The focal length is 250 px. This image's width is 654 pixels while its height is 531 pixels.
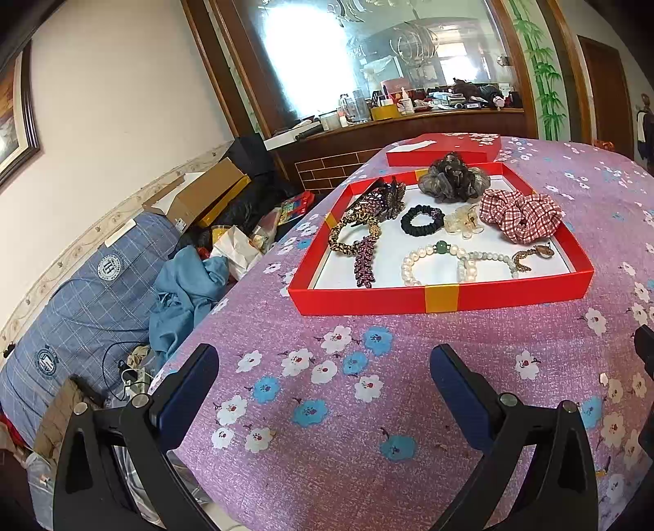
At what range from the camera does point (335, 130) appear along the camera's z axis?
0.92 metres

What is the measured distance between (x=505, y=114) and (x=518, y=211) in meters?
0.74

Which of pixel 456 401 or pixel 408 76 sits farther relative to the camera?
pixel 408 76

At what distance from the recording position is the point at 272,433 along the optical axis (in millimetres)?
136

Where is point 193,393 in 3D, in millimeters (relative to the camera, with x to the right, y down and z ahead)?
(-49, 45, 77)

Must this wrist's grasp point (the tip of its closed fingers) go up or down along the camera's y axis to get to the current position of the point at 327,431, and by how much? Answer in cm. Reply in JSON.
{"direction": "down", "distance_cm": 6.0}

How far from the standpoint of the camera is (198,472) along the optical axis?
0.383 ft

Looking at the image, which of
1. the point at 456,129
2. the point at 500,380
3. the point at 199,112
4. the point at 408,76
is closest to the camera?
the point at 500,380

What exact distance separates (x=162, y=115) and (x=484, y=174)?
1661mm

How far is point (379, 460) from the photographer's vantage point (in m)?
0.10

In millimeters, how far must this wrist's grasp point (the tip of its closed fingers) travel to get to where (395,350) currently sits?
64

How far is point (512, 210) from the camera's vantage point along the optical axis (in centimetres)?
18.8

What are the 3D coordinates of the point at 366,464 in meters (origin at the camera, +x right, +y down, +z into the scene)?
(0.022, 0.103, 0.106)

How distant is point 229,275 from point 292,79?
108.9cm

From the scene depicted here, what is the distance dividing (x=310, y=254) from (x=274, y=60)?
4.642 ft

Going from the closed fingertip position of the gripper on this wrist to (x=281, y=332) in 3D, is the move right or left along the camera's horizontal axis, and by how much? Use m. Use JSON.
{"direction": "left", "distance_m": 0.038}

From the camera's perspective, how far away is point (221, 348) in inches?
8.65

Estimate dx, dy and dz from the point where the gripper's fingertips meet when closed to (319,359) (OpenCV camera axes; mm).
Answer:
(-4, 29, 49)

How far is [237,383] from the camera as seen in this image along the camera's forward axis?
0.586 ft

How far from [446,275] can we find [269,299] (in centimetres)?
17.5

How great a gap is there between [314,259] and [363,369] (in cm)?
13.4

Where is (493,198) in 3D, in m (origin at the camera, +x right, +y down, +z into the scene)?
(0.185, -0.082, 0.221)

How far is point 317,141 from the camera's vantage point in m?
1.02

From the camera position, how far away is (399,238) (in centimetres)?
26.6

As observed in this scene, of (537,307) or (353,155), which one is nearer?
(537,307)

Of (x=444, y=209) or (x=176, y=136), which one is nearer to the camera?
(x=444, y=209)

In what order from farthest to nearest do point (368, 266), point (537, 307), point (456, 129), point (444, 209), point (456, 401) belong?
point (456, 129) → point (444, 209) → point (368, 266) → point (537, 307) → point (456, 401)
